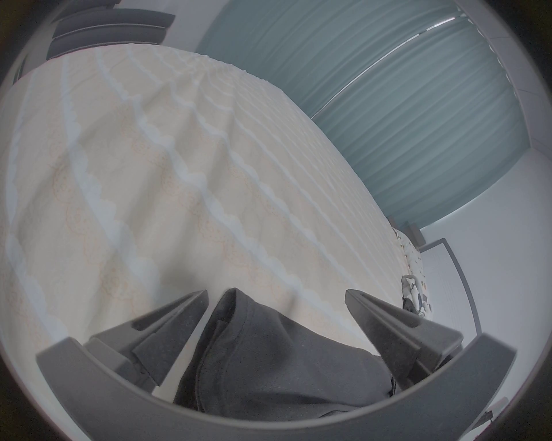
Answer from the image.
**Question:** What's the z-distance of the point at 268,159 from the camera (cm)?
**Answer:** 22.6cm

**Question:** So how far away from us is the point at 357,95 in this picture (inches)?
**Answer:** 34.7in

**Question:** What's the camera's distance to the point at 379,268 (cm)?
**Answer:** 37.2cm

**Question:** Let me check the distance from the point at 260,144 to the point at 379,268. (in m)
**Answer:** 0.448m

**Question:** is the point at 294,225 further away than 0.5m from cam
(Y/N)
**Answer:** N

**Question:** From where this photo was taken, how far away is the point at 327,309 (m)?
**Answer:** 0.158m

